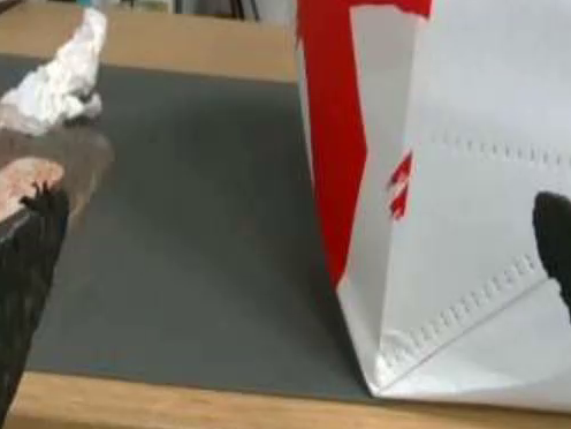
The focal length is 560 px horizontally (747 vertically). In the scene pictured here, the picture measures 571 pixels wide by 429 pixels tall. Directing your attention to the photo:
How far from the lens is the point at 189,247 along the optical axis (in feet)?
1.17

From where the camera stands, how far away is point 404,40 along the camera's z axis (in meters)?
0.23

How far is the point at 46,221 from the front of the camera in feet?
0.37

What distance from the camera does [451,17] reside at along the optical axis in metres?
0.22

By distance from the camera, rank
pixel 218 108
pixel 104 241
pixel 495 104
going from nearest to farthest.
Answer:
pixel 495 104
pixel 104 241
pixel 218 108

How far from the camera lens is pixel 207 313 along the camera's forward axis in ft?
1.01

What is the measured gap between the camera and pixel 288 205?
0.41m

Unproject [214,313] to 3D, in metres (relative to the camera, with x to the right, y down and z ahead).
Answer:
(-0.040, 0.040, 0.307)

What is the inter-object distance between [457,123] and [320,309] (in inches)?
4.70

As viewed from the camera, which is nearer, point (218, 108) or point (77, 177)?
point (77, 177)

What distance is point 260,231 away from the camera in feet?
1.25

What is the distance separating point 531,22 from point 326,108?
93mm

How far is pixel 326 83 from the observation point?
267mm

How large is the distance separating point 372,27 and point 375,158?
0.140ft

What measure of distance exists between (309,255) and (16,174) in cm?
20.6

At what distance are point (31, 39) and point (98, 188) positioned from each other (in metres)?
0.35

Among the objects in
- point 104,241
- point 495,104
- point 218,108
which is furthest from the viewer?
point 218,108

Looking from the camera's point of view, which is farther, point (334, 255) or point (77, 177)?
point (77, 177)

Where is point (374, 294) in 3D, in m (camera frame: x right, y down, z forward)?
(0.041, 0.028, 0.263)

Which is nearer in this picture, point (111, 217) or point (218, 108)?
point (111, 217)

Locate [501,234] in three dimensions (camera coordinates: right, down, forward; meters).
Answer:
(0.091, 0.006, 0.244)

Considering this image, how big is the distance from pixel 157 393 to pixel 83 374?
1.46 inches

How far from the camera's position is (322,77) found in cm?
26.7
